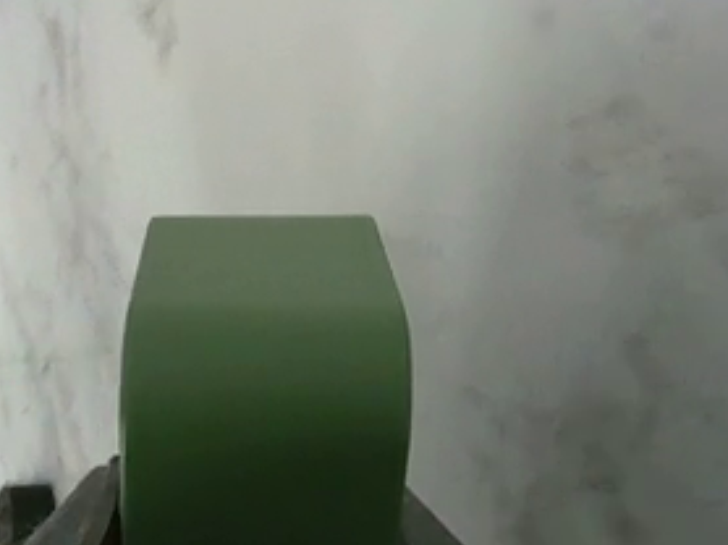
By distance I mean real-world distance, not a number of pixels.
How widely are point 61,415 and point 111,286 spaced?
0.077 meters

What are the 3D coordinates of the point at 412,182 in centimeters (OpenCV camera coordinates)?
(0.8, -1.5, 17.3)

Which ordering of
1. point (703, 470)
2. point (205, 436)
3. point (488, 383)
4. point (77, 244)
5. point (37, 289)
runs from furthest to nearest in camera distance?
1. point (37, 289)
2. point (77, 244)
3. point (488, 383)
4. point (703, 470)
5. point (205, 436)

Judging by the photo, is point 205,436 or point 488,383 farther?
point 488,383

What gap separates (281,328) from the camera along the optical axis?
0.333 ft

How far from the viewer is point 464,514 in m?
0.164

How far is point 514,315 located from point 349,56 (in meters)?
0.062

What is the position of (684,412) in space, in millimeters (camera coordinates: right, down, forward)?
(39, 17, 127)

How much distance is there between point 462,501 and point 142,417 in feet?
0.258

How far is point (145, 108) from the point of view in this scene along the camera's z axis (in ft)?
0.892

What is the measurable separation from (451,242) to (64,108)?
0.686 feet

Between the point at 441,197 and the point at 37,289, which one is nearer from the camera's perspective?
the point at 441,197

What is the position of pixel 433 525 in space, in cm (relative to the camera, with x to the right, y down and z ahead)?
(0.8, 2.9, 11.7)

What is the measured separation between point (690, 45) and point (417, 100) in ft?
0.175

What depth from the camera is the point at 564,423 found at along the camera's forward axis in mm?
145

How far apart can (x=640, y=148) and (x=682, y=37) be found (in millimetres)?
14

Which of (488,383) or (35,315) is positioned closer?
(488,383)

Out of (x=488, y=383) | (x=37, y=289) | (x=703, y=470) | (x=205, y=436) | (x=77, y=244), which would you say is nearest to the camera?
(x=205, y=436)

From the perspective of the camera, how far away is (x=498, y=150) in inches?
6.09

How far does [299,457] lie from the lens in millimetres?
102

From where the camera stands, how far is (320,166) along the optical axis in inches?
7.75

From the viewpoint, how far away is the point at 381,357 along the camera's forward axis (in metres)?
0.102

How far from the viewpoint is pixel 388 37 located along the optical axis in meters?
0.177
